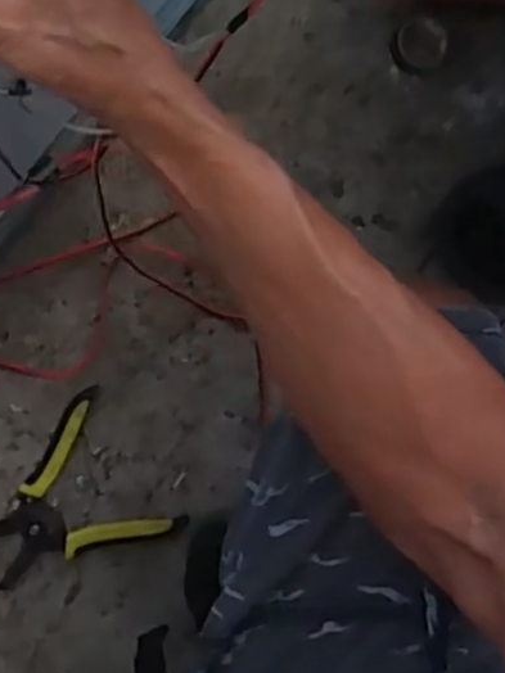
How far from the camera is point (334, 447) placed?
14.15 inches

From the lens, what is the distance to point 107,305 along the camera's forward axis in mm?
686

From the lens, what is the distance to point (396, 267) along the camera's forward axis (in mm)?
726

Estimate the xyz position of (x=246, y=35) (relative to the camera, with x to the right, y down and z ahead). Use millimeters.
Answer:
(-6, -264, 685)

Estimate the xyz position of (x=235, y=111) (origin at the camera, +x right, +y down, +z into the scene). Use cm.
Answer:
(-1.4, -19.6, 68.6)

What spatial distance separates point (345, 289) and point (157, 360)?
1.286ft

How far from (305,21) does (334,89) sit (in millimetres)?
66

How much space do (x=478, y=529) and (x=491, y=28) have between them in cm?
51.9

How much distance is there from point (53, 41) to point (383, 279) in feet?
0.525

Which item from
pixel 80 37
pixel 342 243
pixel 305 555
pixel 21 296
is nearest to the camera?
pixel 80 37

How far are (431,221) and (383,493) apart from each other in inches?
16.13

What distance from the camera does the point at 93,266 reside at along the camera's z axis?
2.244 ft

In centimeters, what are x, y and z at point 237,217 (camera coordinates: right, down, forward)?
(-0.6, -4.8, 32.4)

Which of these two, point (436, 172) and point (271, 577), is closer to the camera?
point (271, 577)

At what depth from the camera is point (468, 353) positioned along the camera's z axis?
0.344 meters

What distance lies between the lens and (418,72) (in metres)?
0.716

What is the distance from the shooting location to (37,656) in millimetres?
699

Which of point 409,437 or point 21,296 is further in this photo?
point 21,296

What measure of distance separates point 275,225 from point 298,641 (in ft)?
0.795

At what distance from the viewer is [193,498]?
0.713 meters

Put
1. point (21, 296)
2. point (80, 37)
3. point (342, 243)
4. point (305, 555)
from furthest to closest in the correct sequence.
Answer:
point (21, 296)
point (305, 555)
point (342, 243)
point (80, 37)

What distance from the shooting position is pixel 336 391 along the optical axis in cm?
34.2
